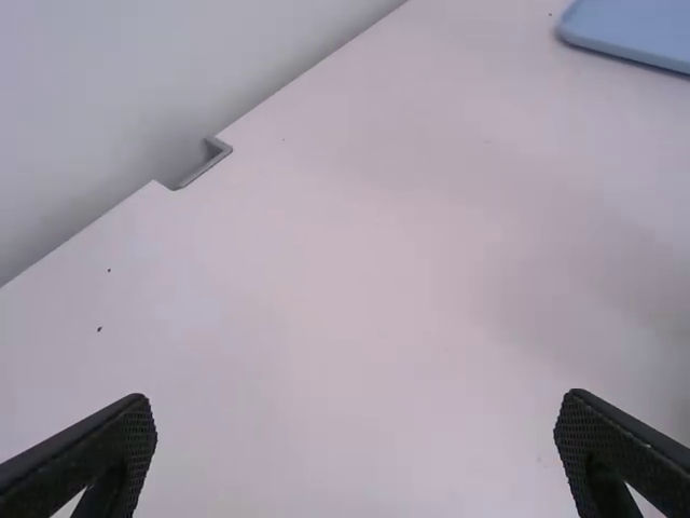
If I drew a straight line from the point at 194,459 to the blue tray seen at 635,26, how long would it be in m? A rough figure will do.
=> Approx. 0.58m
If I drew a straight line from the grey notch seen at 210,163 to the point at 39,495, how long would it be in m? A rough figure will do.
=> Approx. 0.34m
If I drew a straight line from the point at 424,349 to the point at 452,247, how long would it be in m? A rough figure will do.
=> Approx. 0.08m
